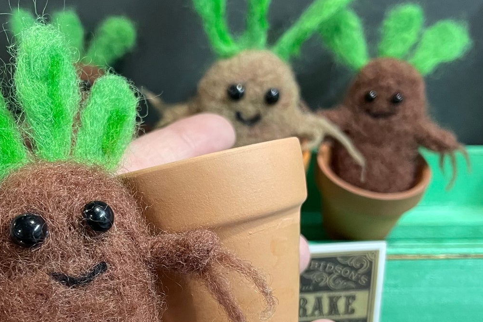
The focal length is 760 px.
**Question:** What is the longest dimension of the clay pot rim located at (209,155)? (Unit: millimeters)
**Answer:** I make the clay pot rim located at (209,155) about 47mm.

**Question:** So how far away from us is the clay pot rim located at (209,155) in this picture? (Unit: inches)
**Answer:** Its depth is about 7.8in.

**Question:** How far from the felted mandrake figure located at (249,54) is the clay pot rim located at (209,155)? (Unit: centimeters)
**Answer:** I'd say 8.8cm.

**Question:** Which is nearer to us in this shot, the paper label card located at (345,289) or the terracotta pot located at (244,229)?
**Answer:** The terracotta pot is the nearer one.

